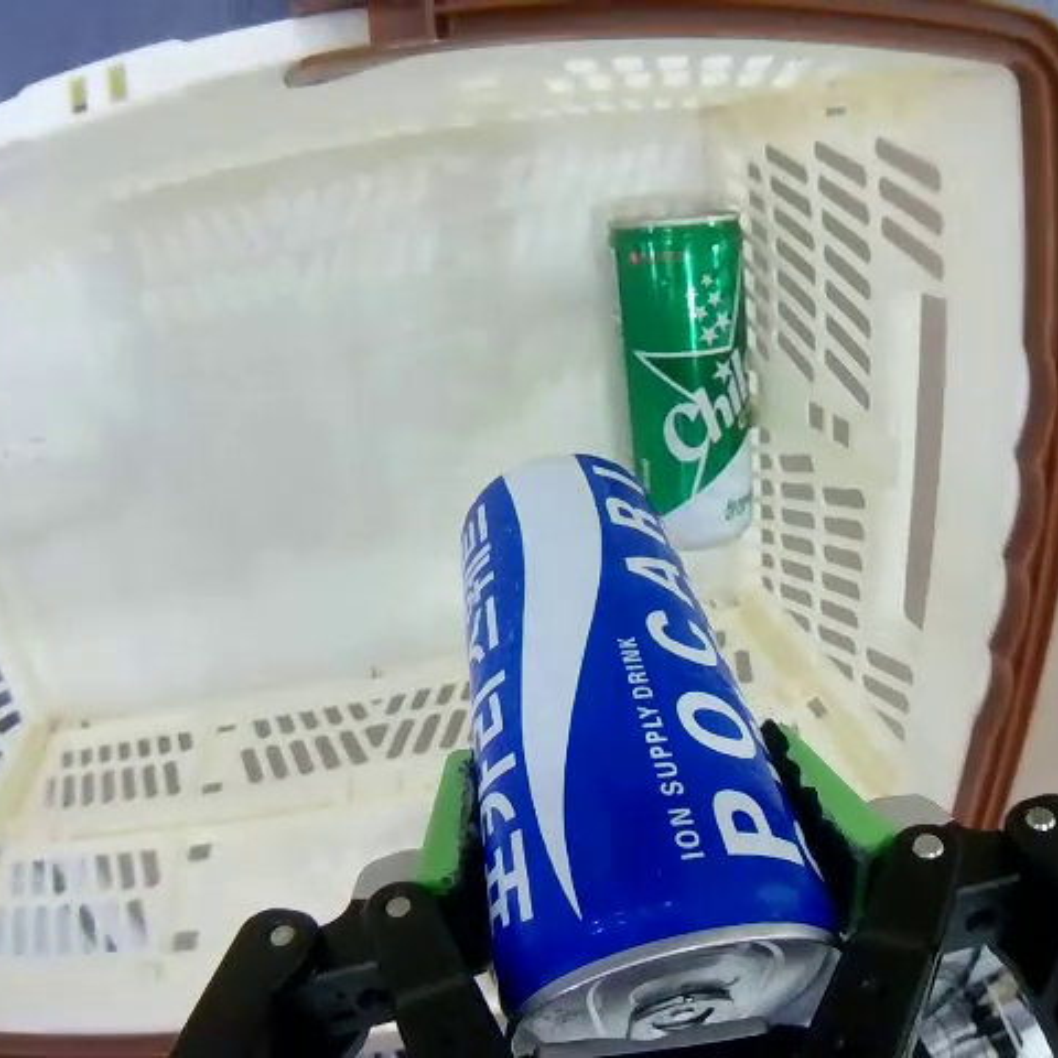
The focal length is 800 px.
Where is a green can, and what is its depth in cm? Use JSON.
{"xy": [691, 375], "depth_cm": 29.4}
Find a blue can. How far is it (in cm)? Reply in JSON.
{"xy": [620, 752], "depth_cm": 11.0}
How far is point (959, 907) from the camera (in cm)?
8.8
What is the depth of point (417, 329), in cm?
31.3
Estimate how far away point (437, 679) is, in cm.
36.6
